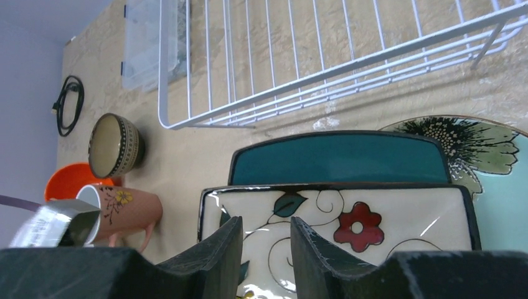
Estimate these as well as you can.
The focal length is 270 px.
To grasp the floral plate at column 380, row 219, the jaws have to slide right.
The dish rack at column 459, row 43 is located 0.216 metres from the end effector's fingertips.
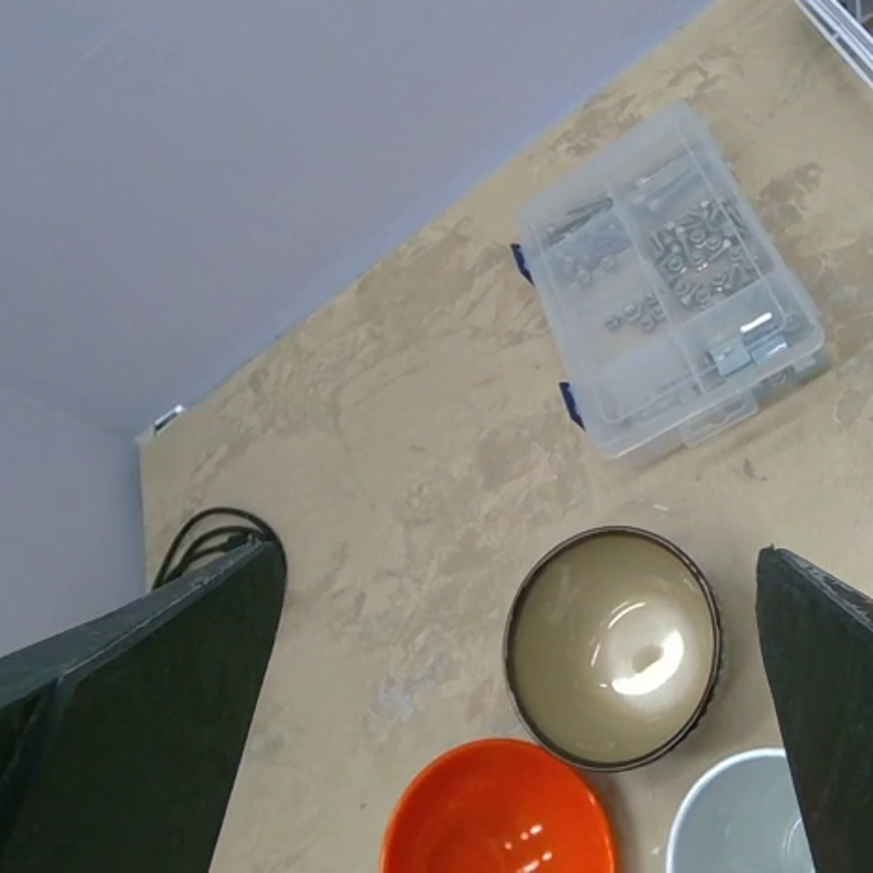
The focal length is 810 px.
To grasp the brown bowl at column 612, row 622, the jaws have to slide right.
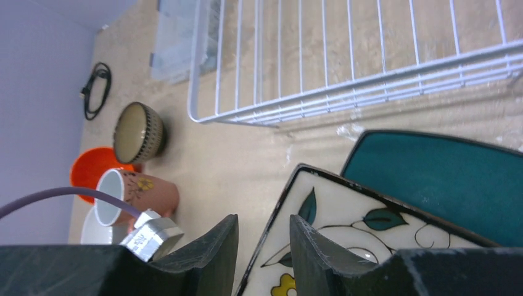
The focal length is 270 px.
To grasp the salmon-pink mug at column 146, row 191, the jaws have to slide left.
